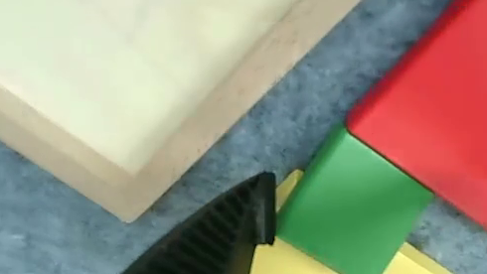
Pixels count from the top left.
Suppose the image is mirrored top-to-bottom; is the red triangle then positioned lower in it than the green square?
yes
To push the red triangle closer to the green square, which way in the camera image should the gripper shove it, right or left?
left
If this photo were flipped upside down, would the red triangle appear above the green square?
no
If the camera pans right, does the green square leave the frame earlier or later than whatever is at the centre right now?
later
